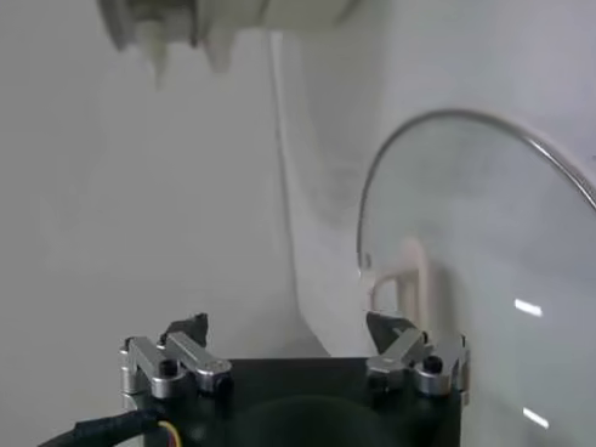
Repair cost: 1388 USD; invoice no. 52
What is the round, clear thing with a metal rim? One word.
Lid
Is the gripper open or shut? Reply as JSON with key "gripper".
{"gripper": "open"}
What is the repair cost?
The repair cost is 1388 USD.
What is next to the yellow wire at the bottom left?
A black cable
Quick one: depth of the cover at x=532, y=305, in centimetres?
23
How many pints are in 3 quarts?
There are 6 pints in 3 quarts.
